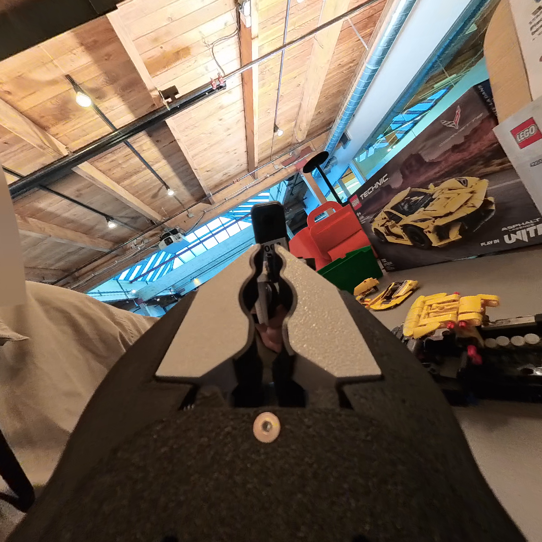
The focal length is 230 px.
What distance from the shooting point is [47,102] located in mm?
2214

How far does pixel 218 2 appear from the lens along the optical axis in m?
2.247

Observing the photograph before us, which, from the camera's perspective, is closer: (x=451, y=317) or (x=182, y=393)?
(x=182, y=393)

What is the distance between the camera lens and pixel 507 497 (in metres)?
0.127

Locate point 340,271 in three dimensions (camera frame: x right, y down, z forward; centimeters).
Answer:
(20.7, 0.1, 68.3)

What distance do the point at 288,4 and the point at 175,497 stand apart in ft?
13.021

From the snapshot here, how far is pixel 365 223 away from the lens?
0.678m

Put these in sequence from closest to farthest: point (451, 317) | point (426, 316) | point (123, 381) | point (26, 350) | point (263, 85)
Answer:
point (123, 381)
point (451, 317)
point (426, 316)
point (26, 350)
point (263, 85)

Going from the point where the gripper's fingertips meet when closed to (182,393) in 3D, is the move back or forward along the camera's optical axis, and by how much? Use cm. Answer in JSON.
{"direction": "back", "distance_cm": 9.2}

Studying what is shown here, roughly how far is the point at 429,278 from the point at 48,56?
3237 millimetres

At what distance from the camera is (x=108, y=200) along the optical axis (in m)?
3.867

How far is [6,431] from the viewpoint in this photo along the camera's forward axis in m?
0.228

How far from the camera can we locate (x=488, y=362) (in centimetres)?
18.2

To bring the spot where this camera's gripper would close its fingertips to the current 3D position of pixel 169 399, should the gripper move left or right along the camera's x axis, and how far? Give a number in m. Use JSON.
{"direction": "left", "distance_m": 0.025}

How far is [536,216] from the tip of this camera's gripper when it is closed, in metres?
0.446

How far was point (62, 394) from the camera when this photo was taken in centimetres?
27.5

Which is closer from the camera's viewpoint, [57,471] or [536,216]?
[57,471]

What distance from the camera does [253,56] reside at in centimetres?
267.4

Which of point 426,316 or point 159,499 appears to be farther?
point 426,316

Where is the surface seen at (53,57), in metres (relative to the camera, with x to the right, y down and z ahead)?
(-1.878, -1.846, 1.963)

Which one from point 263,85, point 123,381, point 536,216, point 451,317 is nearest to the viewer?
point 123,381

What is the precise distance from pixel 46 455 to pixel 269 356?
261 millimetres

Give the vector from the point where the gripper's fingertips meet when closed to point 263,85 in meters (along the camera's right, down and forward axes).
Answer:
(-0.110, -2.836, 3.336)

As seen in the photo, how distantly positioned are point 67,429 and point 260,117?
485.7 cm

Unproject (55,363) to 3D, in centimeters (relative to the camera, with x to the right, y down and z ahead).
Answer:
(-27.1, 11.6, 28.7)

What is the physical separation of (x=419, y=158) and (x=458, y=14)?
4324 millimetres

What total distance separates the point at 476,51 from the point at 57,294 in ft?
18.344
